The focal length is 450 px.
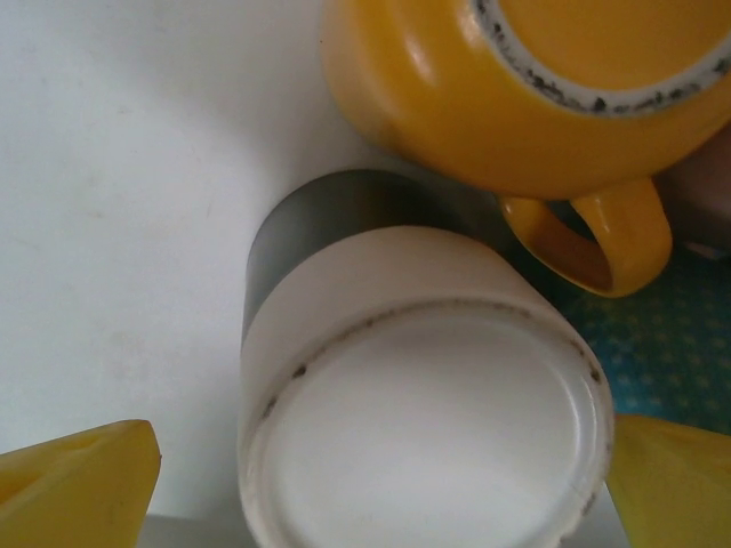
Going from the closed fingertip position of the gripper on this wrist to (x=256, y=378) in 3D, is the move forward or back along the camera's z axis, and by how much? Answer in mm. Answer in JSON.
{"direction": "back", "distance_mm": 19}

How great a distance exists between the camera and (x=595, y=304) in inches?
5.01

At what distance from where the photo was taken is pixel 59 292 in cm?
15.9

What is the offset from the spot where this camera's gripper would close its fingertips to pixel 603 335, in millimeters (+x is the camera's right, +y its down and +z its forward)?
(62, -18, 28)

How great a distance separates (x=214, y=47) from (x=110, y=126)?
0.141 ft

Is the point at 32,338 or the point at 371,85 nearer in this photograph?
the point at 371,85

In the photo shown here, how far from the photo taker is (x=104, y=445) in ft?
0.257

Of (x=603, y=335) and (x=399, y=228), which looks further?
(x=603, y=335)

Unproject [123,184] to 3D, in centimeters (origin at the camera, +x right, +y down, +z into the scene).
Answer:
(-8.4, -3.1, 15.1)

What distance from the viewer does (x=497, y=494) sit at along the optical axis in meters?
0.082

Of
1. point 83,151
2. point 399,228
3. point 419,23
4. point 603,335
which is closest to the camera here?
point 419,23

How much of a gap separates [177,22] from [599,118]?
0.131 m

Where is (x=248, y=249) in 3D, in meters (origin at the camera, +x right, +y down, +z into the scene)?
(-0.044, -0.009, 0.163)

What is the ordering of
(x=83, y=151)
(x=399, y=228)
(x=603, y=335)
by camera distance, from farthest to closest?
(x=83, y=151) → (x=603, y=335) → (x=399, y=228)

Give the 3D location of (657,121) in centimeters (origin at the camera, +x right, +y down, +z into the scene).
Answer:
(4.6, -2.4, 7.0)

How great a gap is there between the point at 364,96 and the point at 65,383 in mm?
163

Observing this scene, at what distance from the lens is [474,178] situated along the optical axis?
80 millimetres

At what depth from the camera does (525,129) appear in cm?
6.9

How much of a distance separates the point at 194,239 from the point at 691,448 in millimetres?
151

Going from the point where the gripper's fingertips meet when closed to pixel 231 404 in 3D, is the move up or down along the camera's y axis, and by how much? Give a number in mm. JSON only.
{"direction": "down", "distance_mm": 19}

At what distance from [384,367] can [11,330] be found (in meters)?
0.160

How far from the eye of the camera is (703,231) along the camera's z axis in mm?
110

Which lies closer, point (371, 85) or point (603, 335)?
point (371, 85)

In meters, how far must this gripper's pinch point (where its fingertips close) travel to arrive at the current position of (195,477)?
0.133

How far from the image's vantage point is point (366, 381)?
7.1cm

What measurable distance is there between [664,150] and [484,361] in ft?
0.155

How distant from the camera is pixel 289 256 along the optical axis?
0.103 metres
